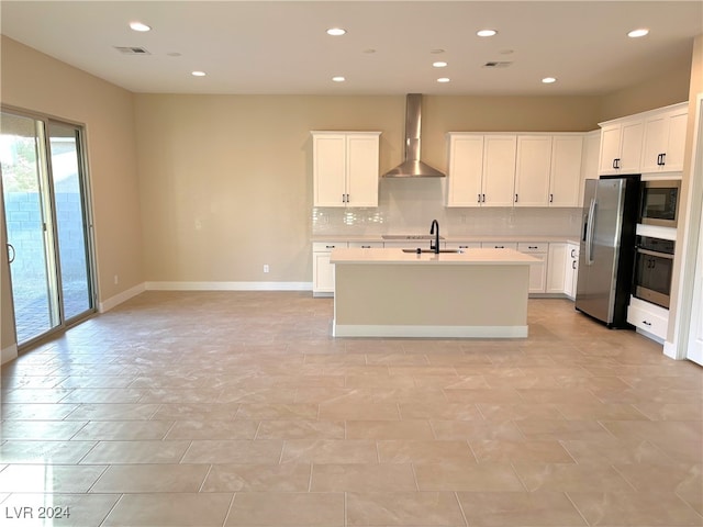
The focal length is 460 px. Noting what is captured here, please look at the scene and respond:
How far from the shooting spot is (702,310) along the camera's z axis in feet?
13.6

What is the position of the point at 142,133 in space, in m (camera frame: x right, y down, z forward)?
(-3.20, -1.99, 7.01)

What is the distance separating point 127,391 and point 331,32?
348 cm

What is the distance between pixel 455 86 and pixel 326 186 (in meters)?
2.27

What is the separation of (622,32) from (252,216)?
5237 mm

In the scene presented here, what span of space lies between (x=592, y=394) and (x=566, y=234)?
4.21m

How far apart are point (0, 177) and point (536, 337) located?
17.9 ft

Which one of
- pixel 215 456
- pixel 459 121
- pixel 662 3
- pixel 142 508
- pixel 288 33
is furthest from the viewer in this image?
pixel 459 121

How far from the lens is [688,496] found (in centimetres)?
240

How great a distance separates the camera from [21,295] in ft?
15.1

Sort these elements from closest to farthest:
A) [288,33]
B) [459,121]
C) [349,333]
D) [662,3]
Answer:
[662,3], [288,33], [349,333], [459,121]

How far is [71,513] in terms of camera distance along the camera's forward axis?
7.47ft

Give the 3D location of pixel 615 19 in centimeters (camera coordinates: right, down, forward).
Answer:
(214, -198, 370)

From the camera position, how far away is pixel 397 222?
7.22m

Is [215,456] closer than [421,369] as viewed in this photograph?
Yes

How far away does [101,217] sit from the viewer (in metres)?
6.00

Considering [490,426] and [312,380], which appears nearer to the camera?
[490,426]

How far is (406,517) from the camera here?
2.25 metres

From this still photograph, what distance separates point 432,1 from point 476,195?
12.6ft

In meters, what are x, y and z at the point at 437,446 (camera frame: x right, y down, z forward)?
(0.54, 1.15, 2.88)

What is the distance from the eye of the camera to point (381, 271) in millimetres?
4902

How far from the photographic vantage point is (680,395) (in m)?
3.61

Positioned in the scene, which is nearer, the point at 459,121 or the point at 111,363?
the point at 111,363
